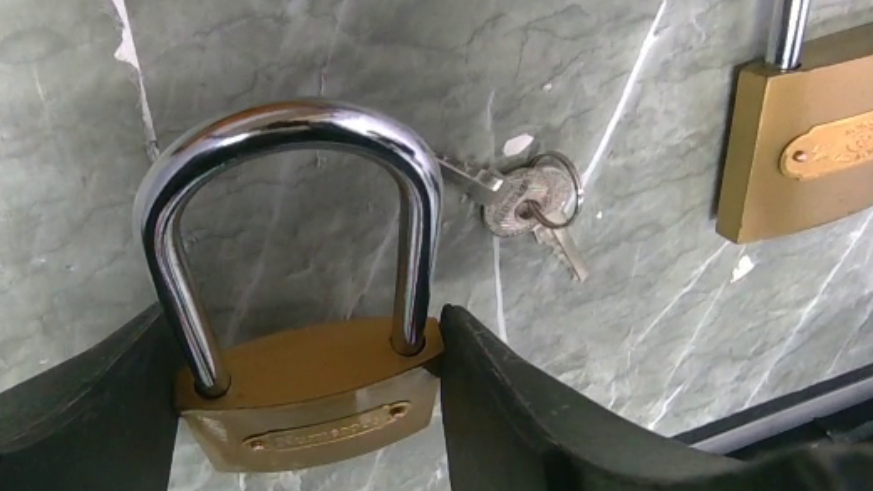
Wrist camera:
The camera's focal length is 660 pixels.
Q1. What's the distance from my viewpoint to the brass padlock at [314, 403]?
A1. 12.0 cm

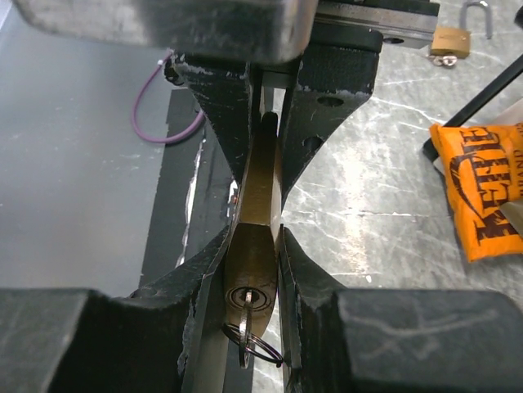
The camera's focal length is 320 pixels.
Q2. What's the distance from my viewpoint to the orange packet?
A2. 35.9 cm

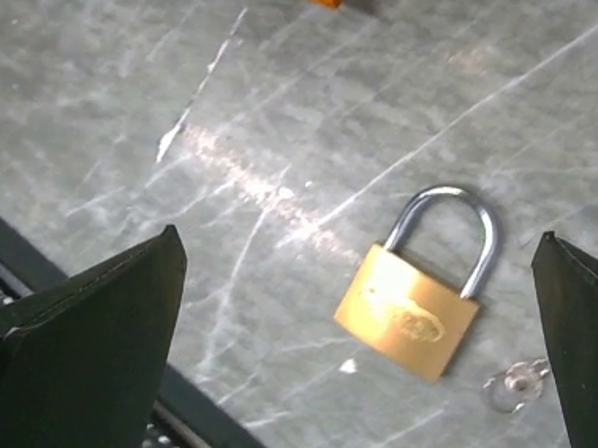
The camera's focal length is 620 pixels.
Q3. What's the distance from my viewpoint to the loose key?
A3. 33.2 cm

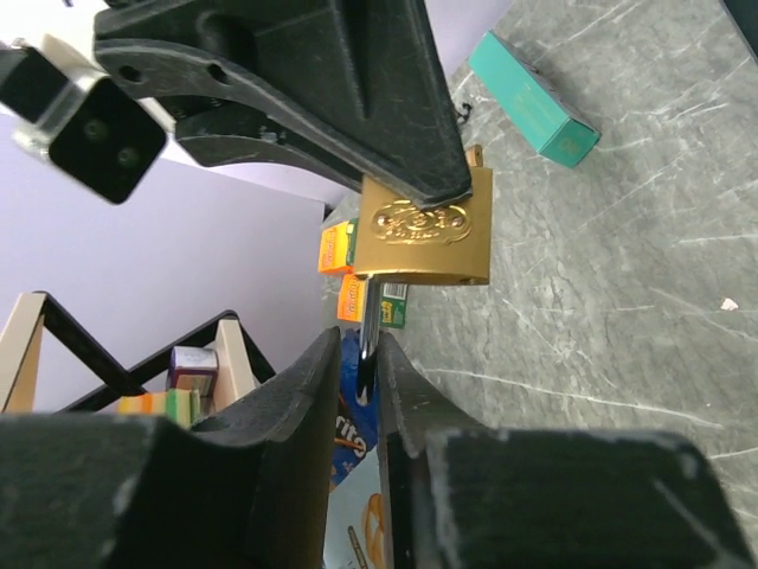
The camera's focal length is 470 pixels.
Q4. What's the distance from my viewpoint to the key at [370, 323]?
A4. 13.7 cm

